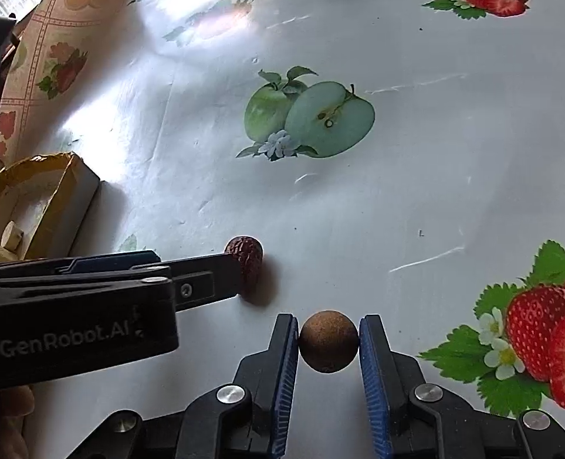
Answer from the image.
The z-distance from the camera to the table at pixel (433, 193) is 16.9 cm.
Along the camera's viewing axis, the yellow-rimmed box at pixel (22, 193) is 34.9 cm out.
Comparing the small brown round fruit at pixel (328, 340) and the surface at (531, 458), the smaller distance from the camera belongs to the surface at (531, 458).
